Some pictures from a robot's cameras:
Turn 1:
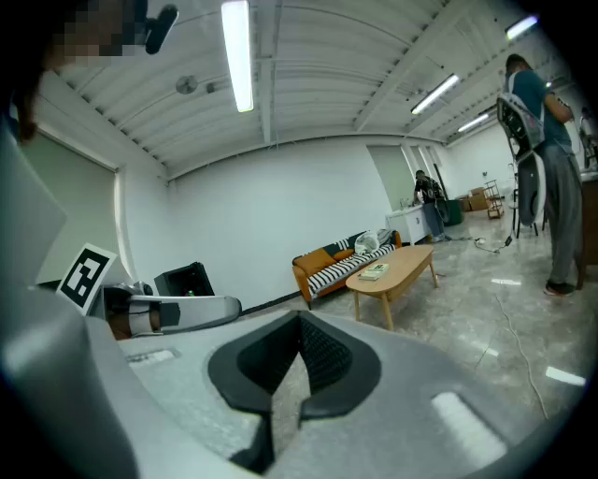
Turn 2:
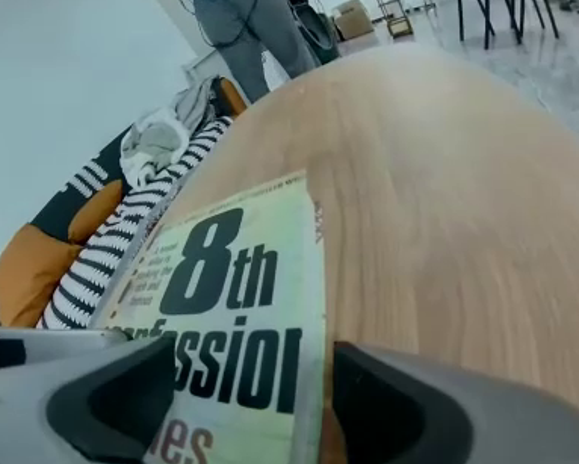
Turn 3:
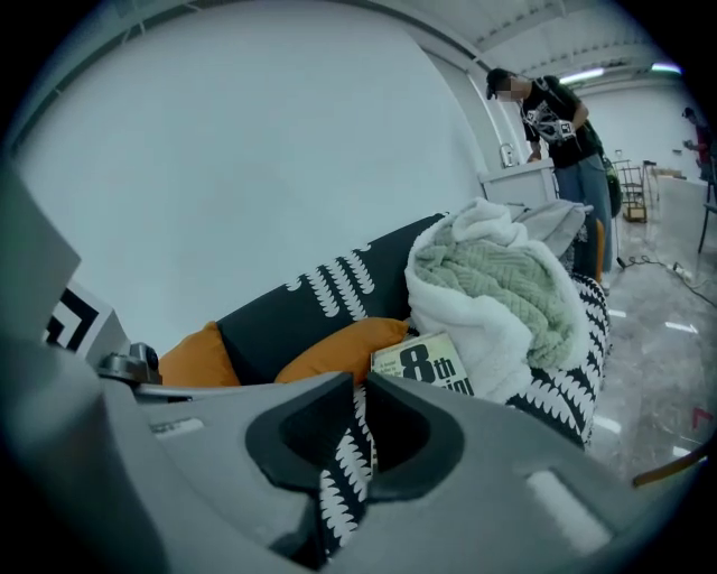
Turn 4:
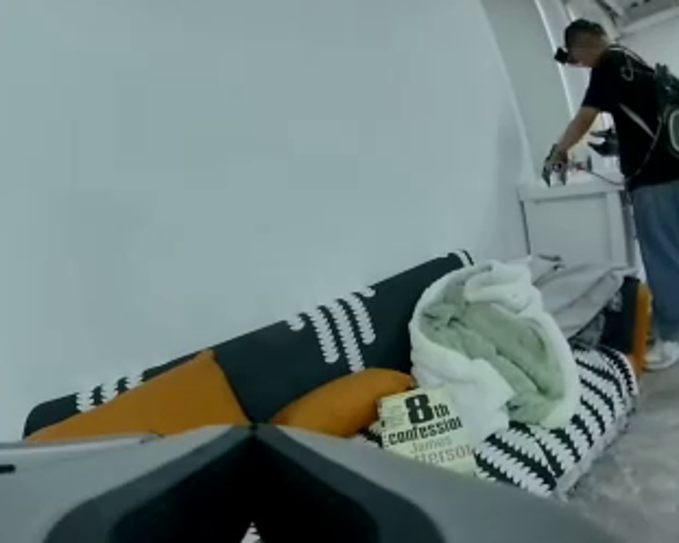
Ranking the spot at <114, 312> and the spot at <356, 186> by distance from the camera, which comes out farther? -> the spot at <356, 186>
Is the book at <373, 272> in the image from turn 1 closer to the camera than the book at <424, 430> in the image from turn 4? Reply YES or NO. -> NO
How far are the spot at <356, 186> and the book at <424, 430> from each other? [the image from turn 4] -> 0.74 m
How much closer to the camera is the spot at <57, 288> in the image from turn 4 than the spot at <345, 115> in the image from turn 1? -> 1.49 m
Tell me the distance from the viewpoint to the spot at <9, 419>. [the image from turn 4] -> 0.53 m
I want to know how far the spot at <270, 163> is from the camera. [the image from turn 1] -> 2.26 m
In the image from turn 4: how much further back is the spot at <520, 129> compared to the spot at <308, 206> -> 0.67 m
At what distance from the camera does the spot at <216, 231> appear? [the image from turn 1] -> 2.07 m
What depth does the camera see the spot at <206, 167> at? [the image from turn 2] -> 0.40 m
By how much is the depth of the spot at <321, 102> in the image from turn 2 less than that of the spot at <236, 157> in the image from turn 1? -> 1.80 m
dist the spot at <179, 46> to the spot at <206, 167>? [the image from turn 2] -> 1.91 m
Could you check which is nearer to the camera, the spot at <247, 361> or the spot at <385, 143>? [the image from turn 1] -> the spot at <247, 361>
